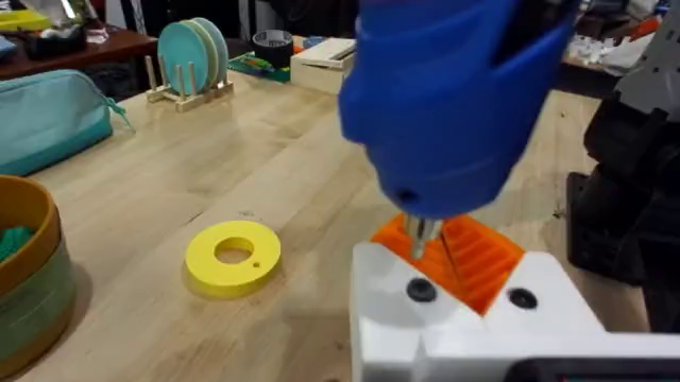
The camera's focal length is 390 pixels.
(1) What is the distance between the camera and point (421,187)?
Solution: Approx. 4.6 inches
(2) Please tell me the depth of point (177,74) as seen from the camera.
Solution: Approx. 26.3 inches
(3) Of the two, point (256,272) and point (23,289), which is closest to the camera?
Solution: Point (23,289)
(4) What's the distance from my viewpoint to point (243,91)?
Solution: Approx. 28.9 inches
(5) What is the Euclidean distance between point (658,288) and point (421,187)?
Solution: Approx. 15.5 inches
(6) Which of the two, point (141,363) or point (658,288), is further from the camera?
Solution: Point (658,288)
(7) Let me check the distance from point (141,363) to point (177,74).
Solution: Approx. 20.4 inches
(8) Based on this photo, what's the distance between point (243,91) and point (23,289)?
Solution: Approx. 21.6 inches
